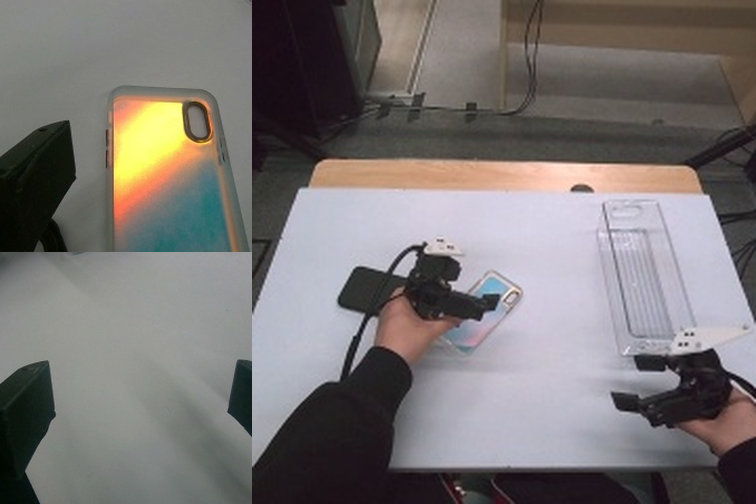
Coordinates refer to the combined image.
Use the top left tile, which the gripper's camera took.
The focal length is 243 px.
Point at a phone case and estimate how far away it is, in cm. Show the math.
Location: (165, 178)
Opposite edges: (108, 174), (232, 174)
Apparent span = 232 - 108 = 124 px
Actual span ~ 7.9 cm
Depth = focal length * actual span / apparent span = 243 * 7.9 / 124 = 15.5 cm
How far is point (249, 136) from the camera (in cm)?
17.4
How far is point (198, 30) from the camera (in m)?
0.217
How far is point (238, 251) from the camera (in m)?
0.135
